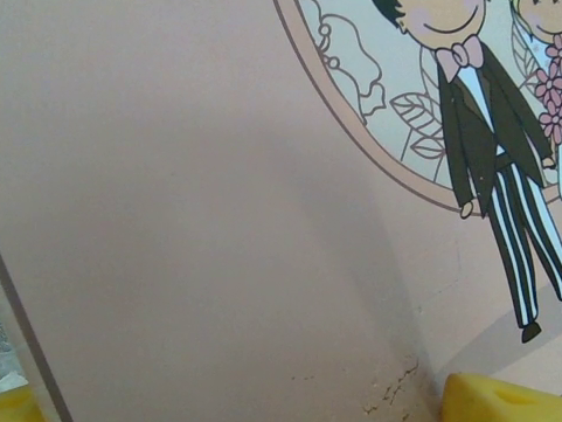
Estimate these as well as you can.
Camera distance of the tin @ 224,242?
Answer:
Approximately 0.075 m
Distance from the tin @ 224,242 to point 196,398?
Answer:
Approximately 0.026 m
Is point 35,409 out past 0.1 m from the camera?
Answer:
No
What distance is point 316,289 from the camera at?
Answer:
Approximately 0.083 m
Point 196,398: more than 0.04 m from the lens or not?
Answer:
Yes
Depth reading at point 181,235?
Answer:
Approximately 0.072 m
